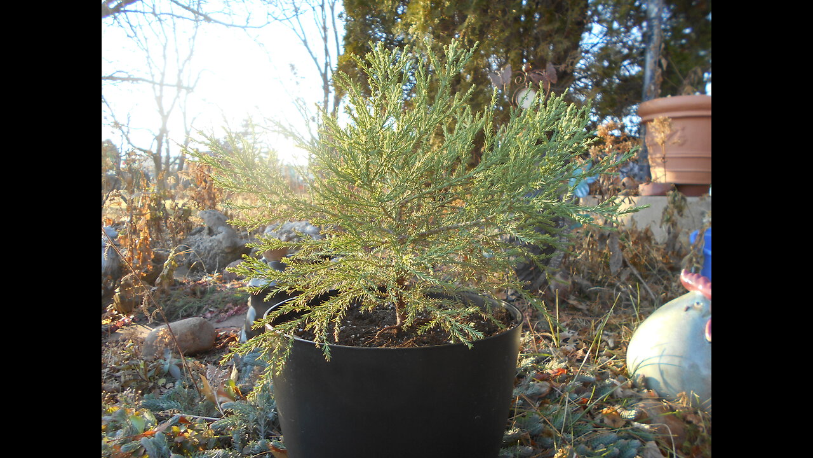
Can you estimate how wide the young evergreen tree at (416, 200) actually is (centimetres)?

38.7 cm

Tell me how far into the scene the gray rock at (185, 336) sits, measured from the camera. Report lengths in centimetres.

101.3 cm

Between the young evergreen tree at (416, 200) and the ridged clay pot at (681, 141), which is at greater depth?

the ridged clay pot

